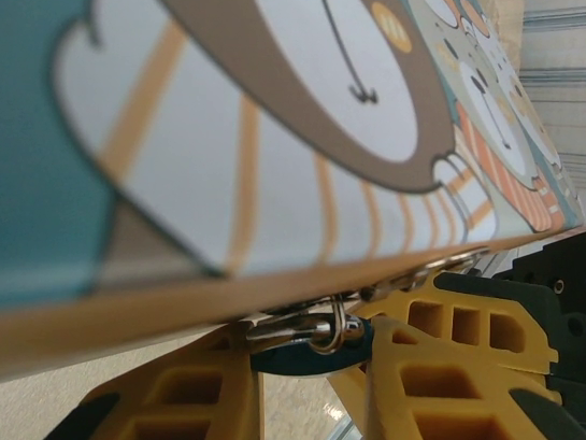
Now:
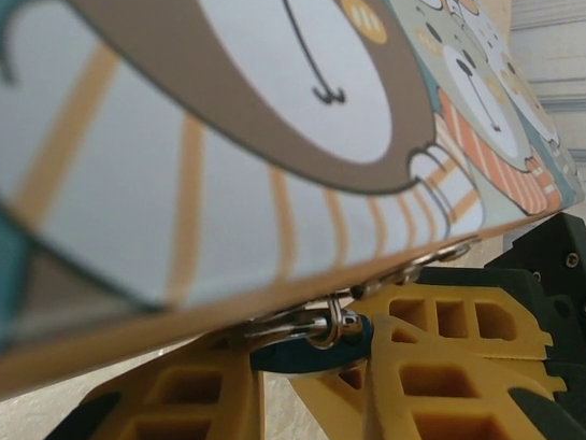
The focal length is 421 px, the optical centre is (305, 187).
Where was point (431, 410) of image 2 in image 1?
on the gripper
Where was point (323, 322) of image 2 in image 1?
moved
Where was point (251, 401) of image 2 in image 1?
on the gripper
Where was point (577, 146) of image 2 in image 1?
out of view
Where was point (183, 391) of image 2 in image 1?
on the gripper
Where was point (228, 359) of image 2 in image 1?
on the gripper
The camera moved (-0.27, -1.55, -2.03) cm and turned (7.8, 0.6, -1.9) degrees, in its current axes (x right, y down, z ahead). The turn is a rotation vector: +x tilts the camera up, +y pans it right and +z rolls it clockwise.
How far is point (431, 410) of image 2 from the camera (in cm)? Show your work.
Same point in image 1: it moves with the camera, so can't triangulate
Depth ~ 5.7 cm
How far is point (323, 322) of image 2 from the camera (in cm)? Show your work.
Same point in image 1: it moved, so can't triangulate
Depth ~ 7.7 cm
